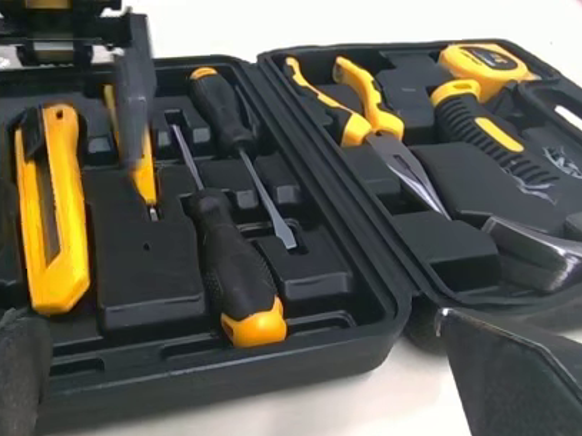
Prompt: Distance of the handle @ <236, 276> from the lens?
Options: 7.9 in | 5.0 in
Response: 7.9 in

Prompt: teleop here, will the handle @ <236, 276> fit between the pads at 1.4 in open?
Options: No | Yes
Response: Yes

